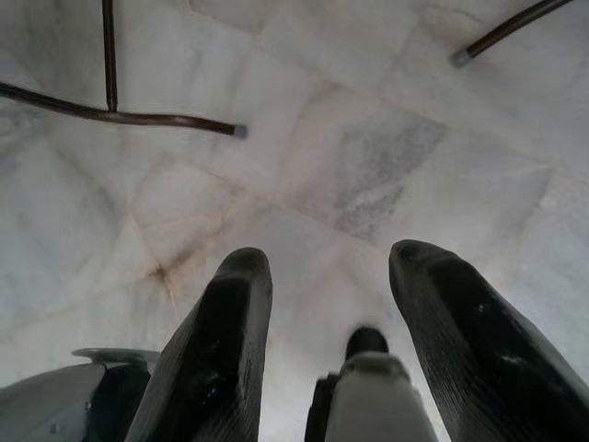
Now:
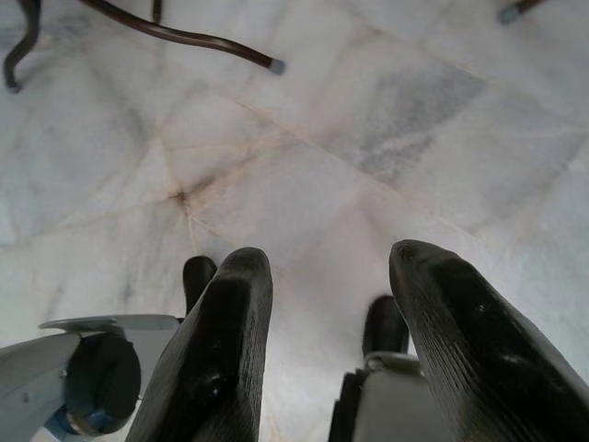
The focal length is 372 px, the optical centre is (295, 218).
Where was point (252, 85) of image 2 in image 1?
[218, 152]
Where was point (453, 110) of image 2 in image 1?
[420, 157]
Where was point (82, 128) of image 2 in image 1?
[53, 211]
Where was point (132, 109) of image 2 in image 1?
[102, 187]
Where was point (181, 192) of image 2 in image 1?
[160, 269]
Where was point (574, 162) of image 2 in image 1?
[545, 199]
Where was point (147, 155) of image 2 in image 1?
[122, 233]
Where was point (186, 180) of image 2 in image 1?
[164, 256]
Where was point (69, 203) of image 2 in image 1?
[48, 291]
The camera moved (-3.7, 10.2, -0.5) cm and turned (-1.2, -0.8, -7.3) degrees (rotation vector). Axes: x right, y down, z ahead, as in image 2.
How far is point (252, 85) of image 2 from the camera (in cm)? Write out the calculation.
In image 1: (218, 152)
Lens distortion: small
With the camera's turn undone = (218, 152) rotated by (1.2, 0.8, 7.3) degrees = (233, 135)
Parallax in y = 135 - 85 = 50 px
Pixels from centre = 135 - 218 = -83 px
Depth = (focal length · move down - pixels from centre · move ahead) / parallax = (372 · 10.2 - (-83) · (-0.5)) / 50 = (3794.4 - 41.5) / 50 = 3752.9 / 50 = 75.1 cm
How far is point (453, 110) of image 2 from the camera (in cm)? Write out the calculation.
In image 1: (420, 157)
Lens distortion: small
With the camera's turn undone = (420, 157) rotated by (1.2, 0.8, 7.3) degrees = (434, 166)
Parallax in y = 166 - 110 = 56 px
Pixels from centre = 166 - 218 = -52 px
Depth = (focal length · move down - pixels from centre · move ahead) / parallax = (372 · 10.2 - (-52) · (-0.5)) / 56 = (3794.4 - 26) / 56 = 3768.4 / 56 = 67.3 cm
